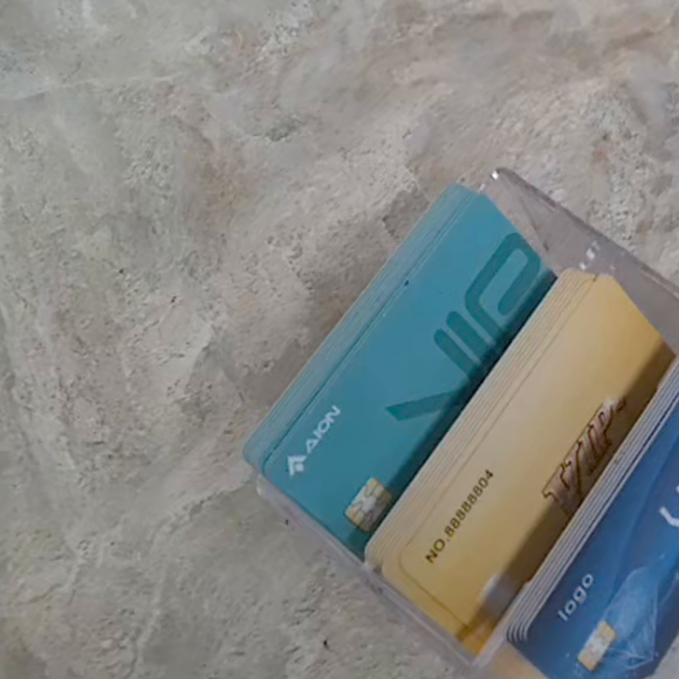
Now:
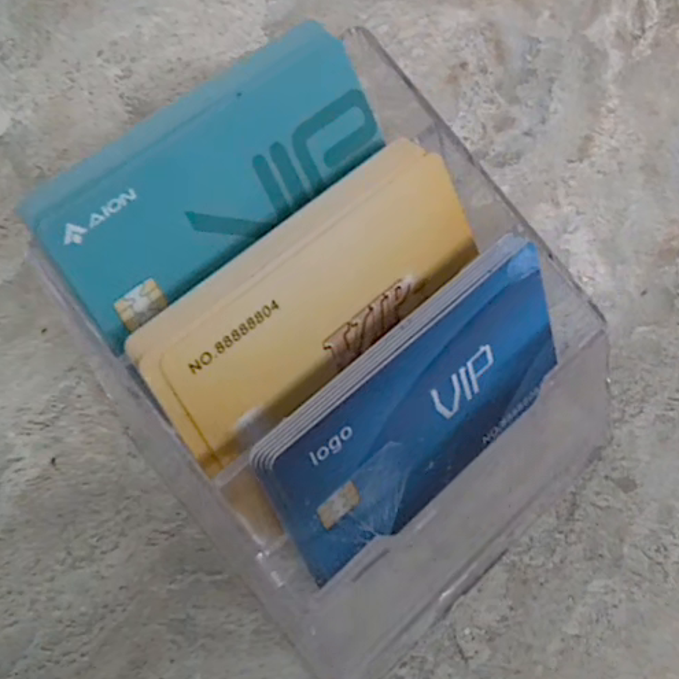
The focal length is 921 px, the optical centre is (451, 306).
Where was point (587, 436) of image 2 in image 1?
out of view
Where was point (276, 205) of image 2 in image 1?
[466, 370]
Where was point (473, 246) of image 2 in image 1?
[667, 349]
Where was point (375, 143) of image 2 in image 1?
[543, 279]
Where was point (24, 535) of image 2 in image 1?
out of view
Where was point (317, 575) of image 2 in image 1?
out of view
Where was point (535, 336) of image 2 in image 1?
out of view
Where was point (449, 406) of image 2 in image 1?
out of view
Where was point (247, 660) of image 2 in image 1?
out of view
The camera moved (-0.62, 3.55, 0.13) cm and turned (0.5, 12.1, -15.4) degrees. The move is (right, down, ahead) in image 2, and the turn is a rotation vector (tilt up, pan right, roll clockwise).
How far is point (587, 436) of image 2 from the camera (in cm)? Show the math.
Match in image 1: out of view, so can't triangulate
Estimated depth ≈ 27.3 cm
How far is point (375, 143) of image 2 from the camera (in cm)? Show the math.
Match in image 1: (543, 279)
Lens distortion: small, but non-square pixels can throw off triangulation
Estimated depth ≈ 24.8 cm
